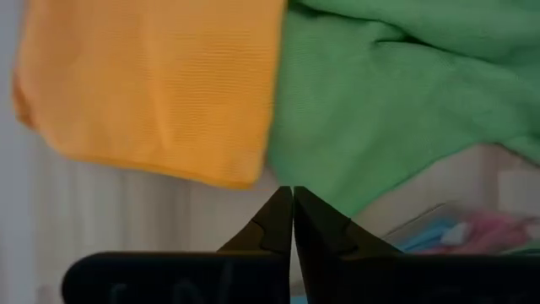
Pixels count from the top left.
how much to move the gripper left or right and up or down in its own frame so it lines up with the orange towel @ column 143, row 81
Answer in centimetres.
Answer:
Left 9.0 centimeters; up 4.0 centimeters.
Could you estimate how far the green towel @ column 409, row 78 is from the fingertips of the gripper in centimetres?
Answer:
12.6 centimeters.
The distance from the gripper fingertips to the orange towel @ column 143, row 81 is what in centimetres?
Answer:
12.6 centimeters.
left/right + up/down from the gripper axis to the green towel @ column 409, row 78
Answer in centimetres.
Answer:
Right 8.0 centimeters; up 4.1 centimeters.
